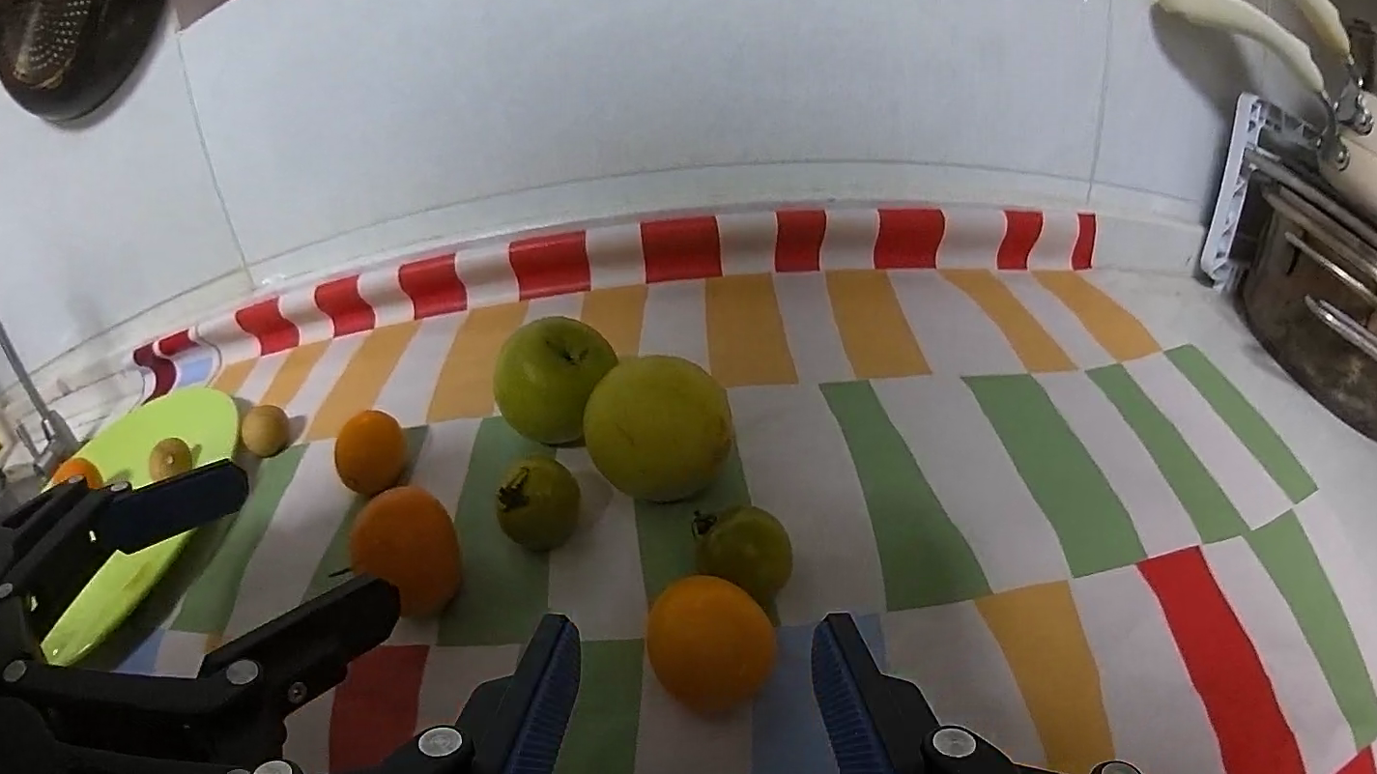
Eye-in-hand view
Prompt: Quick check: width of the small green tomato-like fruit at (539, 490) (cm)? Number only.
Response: 2.8

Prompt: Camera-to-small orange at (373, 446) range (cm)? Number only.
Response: 21.4

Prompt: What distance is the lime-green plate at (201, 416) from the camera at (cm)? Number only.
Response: 26.2

